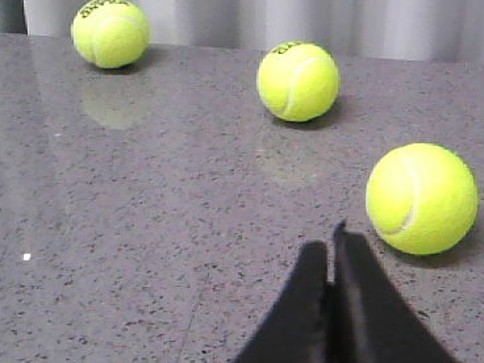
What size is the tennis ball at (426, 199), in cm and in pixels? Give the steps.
True size ≈ 6.5 cm
Edge pixels: (366, 199), (478, 199)
Size in the image = 478 - 366 = 112 px
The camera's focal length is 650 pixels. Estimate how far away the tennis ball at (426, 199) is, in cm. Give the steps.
Depth = focal length · true size / size in the image = 650 · 6.5 / 112 = 37.7 cm
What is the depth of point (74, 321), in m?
0.34
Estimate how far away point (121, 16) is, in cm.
59.2
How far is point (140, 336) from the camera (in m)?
0.33
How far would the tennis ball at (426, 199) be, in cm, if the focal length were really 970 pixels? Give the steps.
Depth = focal length · true size / size in the image = 970 · 6.5 / 112 = 56.3 cm
